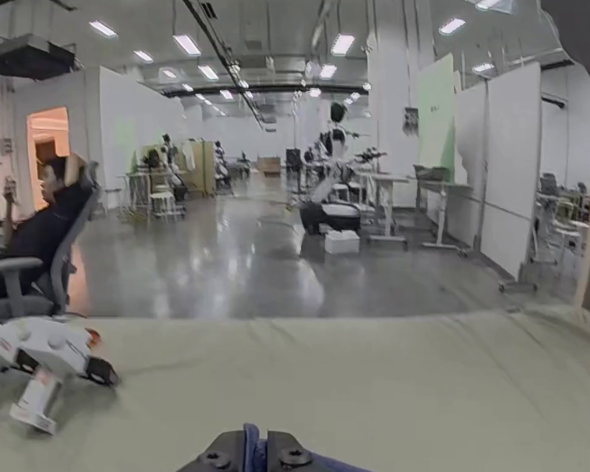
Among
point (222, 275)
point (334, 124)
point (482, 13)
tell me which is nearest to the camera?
point (222, 275)

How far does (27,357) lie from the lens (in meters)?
0.559

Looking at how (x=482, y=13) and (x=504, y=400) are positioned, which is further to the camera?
(x=482, y=13)

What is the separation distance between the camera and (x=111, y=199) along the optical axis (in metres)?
5.897

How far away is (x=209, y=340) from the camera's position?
79.3 cm

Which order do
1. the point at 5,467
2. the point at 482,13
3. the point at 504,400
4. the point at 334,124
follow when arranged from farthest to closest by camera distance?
1. the point at 482,13
2. the point at 334,124
3. the point at 504,400
4. the point at 5,467

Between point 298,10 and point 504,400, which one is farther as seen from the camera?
point 298,10

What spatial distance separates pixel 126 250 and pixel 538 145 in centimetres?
401.7

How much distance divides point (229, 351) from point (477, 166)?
133.83 inches

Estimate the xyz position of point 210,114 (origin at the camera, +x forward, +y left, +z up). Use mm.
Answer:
(6905, 1682, 2537)

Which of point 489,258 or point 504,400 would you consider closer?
point 504,400

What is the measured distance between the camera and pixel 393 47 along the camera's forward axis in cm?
532.3

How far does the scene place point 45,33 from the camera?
488.8 centimetres

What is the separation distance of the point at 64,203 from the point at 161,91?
6.560 meters

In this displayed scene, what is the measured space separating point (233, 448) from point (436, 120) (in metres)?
4.318

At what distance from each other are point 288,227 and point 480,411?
3998mm

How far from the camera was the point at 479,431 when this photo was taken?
1.603 feet

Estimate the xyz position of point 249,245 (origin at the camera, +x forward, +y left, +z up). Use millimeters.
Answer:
(3660, 472, -101)

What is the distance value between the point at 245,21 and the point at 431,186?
5.317 meters

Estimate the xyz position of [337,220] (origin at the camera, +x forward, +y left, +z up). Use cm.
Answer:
(383.4, -46.7, 17.3)

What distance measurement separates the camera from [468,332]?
84.4cm

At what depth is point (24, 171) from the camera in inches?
218.43

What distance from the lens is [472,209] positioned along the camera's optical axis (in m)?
3.464
